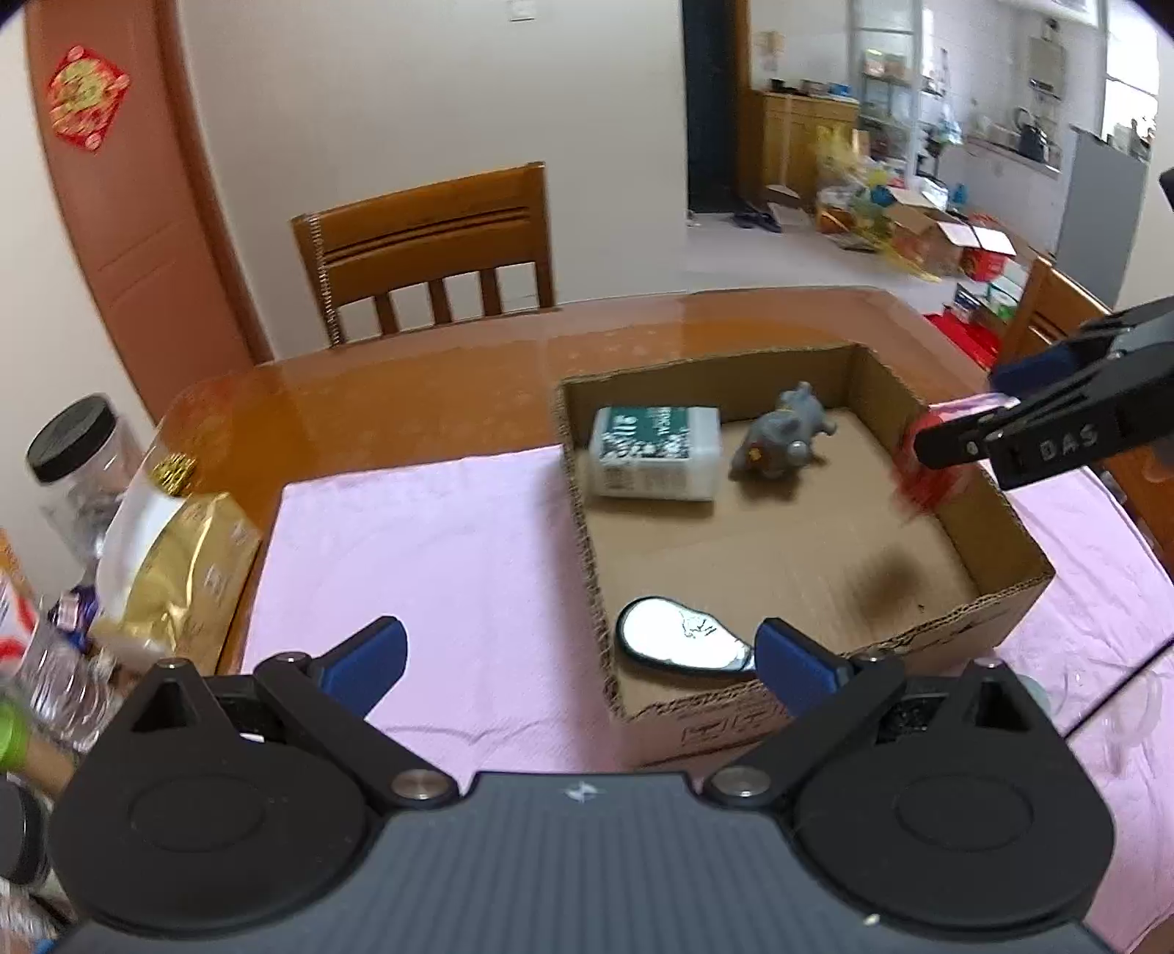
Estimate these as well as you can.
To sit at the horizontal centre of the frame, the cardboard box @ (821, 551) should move left.
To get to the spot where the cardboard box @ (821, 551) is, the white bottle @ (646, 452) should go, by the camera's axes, 11.1 cm to the right, 6.1 cm down and 1.6 cm back.
